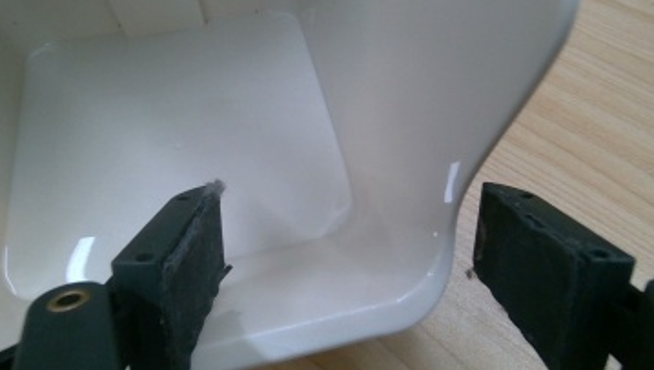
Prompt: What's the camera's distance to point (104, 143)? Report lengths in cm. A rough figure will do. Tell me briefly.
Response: Depth: 17cm.

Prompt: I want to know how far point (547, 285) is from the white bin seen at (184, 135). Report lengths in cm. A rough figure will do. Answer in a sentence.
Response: It's about 15cm.

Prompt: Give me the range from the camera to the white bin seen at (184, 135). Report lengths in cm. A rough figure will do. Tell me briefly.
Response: Estimated at 17cm.

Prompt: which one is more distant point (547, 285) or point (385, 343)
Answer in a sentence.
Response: Point (385, 343) is deeper.

